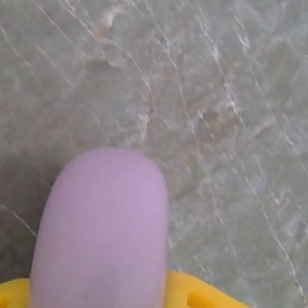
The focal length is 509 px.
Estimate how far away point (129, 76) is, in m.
0.125
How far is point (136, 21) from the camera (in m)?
0.127
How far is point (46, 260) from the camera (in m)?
0.070
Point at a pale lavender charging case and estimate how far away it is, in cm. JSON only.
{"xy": [100, 246], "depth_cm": 6.7}
